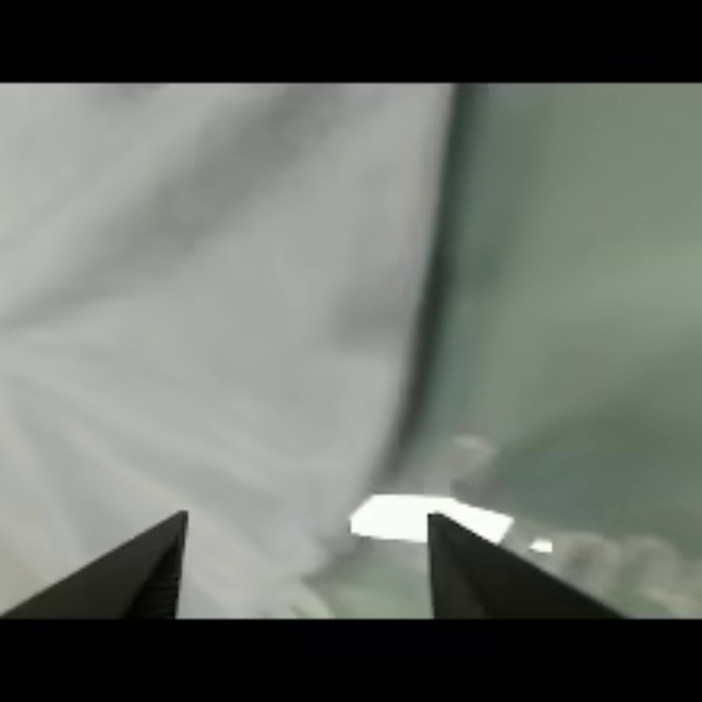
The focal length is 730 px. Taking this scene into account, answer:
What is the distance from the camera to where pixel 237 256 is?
18.3 cm

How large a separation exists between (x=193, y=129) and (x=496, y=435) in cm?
10.0

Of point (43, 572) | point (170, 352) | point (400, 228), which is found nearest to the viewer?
point (400, 228)

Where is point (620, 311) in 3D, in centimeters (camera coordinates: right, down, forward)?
(4.7, -0.7, 13.3)

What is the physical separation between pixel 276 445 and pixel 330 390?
0.03 m

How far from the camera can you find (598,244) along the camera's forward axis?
0.13m

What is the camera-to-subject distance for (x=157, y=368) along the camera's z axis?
0.733ft

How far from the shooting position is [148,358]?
0.22 m

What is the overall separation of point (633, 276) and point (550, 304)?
16 mm

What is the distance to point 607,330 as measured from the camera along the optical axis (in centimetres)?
13.6

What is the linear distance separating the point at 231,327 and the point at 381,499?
0.199 ft

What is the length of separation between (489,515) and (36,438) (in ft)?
0.68

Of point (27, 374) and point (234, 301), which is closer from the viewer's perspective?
point (234, 301)

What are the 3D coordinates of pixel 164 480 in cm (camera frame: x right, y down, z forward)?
(-6.5, 4.5, 25.1)

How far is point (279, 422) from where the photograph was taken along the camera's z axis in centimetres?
20.1

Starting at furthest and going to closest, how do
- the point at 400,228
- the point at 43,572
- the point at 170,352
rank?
1. the point at 43,572
2. the point at 170,352
3. the point at 400,228

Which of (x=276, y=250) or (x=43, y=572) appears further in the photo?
(x=43, y=572)

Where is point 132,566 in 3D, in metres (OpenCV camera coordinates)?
(-0.046, 0.045, 0.150)

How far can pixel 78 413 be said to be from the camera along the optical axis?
26.6 cm

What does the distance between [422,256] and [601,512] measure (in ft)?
0.21

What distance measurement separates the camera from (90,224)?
21.2cm

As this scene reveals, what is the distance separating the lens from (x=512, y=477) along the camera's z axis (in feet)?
0.53

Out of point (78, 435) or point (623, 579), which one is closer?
point (623, 579)
